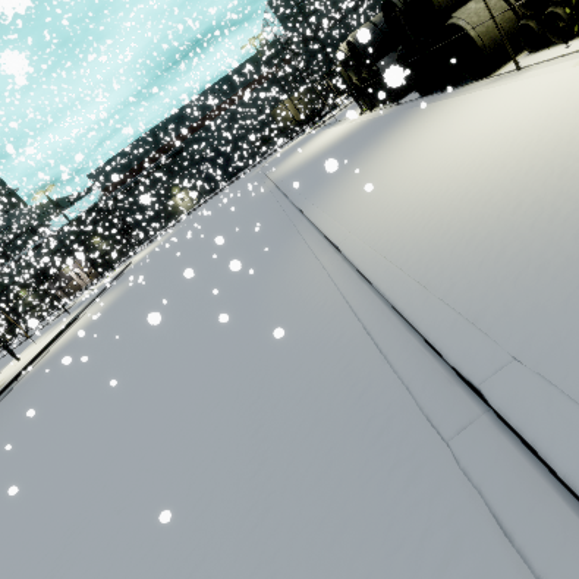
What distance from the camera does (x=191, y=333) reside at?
10589mm

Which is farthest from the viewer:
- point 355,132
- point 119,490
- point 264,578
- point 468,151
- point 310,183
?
point 355,132

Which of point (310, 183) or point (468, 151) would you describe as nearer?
point (468, 151)

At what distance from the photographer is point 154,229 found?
65064 mm

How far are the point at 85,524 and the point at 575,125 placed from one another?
26.1 feet

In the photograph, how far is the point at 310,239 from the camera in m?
10.4

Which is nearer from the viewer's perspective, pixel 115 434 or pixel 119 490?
pixel 119 490

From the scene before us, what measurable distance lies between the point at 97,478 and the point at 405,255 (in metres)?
5.39

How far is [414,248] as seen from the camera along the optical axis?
5797 millimetres

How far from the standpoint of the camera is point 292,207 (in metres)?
15.4

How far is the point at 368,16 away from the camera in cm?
5921

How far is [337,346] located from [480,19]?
11.2 meters

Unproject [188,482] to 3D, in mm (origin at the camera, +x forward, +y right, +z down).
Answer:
(5344, -1059, 2067)

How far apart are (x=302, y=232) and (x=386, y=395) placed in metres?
7.61

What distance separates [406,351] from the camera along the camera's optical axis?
14.6 ft

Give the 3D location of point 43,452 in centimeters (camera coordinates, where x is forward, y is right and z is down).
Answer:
(1031, -493, 325)

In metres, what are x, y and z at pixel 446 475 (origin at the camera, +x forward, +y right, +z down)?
(3.13, 1.06, 1.23)

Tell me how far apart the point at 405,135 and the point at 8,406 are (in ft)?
56.7

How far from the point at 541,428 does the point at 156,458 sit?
5.15 meters

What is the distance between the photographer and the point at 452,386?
366 centimetres

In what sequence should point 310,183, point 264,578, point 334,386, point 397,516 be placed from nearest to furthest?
point 397,516 < point 264,578 < point 334,386 < point 310,183

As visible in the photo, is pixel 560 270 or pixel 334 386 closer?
pixel 560 270

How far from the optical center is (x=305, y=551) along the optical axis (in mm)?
3449
